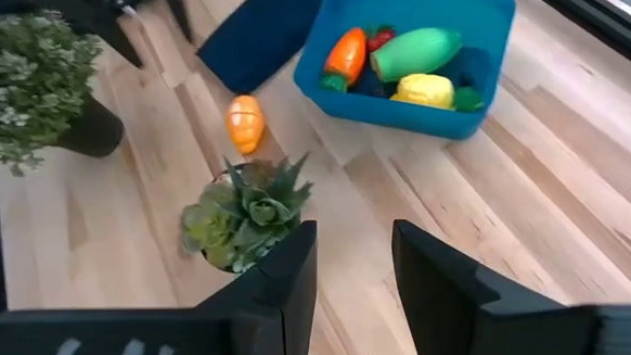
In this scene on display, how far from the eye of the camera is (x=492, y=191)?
0.32 m

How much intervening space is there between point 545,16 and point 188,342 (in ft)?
1.46

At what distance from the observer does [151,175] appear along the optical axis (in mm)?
456

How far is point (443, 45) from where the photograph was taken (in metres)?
0.34

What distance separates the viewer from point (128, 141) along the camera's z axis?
1.609ft

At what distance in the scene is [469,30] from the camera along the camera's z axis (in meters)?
0.35

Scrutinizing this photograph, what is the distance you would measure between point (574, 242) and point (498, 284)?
11.18 inches

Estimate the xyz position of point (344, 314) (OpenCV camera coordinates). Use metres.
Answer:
(0.027, 0.125, 0.322)

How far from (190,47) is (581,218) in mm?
518

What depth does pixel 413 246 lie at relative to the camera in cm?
8.4

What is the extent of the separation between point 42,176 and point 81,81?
0.23 m

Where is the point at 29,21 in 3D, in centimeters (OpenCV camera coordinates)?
(-28.2, -15.4, 35.2)

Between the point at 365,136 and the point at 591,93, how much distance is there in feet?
0.70

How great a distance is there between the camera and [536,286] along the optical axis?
0.28 meters

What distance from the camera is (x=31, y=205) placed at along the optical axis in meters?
0.51

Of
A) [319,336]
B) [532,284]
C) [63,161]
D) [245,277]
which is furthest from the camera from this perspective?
[63,161]

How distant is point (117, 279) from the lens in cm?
41.8

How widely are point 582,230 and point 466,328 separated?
29.6 cm

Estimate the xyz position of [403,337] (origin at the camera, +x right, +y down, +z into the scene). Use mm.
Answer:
(76, 137, 300)

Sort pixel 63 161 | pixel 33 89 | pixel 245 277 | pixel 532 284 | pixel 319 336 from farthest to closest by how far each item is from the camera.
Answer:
pixel 63 161 → pixel 33 89 → pixel 319 336 → pixel 532 284 → pixel 245 277

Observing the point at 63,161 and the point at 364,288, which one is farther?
the point at 63,161

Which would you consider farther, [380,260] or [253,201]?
[380,260]

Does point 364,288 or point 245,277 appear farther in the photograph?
point 364,288
